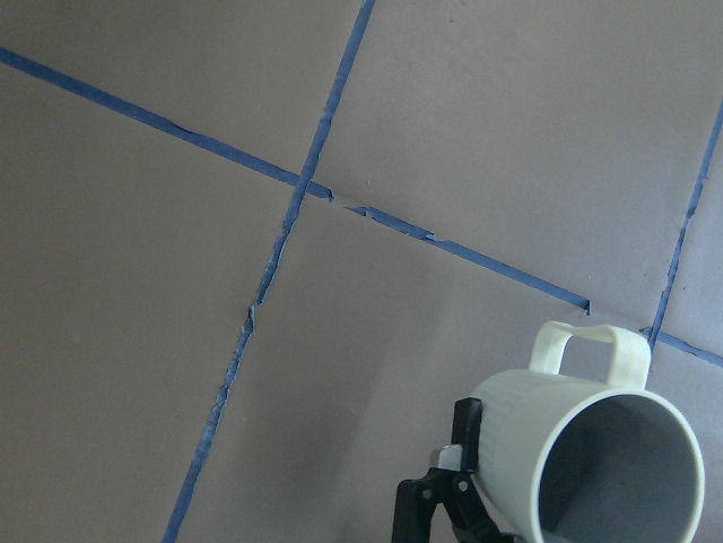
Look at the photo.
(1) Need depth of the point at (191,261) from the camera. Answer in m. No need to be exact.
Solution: 0.40
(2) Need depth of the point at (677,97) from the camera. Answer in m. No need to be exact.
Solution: 0.55
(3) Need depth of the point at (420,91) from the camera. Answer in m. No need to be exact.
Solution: 0.46
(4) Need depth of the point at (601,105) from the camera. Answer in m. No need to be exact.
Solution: 0.52
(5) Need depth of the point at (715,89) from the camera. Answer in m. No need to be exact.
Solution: 0.56
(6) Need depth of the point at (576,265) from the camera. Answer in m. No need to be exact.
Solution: 0.51
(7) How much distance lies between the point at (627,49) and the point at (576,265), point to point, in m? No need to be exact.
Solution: 0.22
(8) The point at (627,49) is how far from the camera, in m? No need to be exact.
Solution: 0.53
